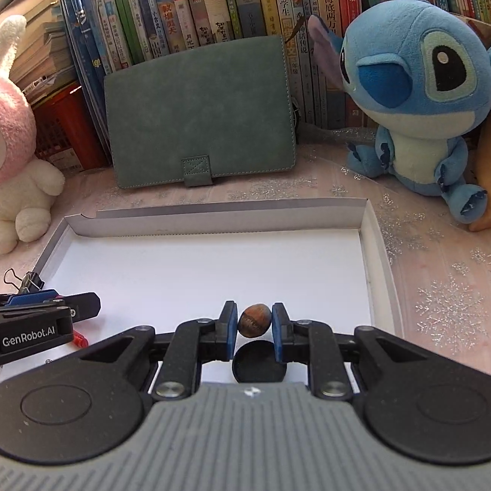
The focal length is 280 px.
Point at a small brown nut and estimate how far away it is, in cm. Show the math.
Pixel: (254, 320)
Opposite edges: (254, 304), (254, 337)
Size in pixels = 337 - 304 = 33 px
Physical size ≈ 1.6 cm
Depth = focal length · physical size / size in pixels = 280 · 1.6 / 33 = 13.6 cm
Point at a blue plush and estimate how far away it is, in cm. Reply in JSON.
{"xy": [416, 98], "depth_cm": 16.0}
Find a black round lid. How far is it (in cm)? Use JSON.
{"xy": [259, 362], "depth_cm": 16.1}
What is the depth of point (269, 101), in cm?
25.8
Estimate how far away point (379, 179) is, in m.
0.267
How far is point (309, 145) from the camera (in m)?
0.315
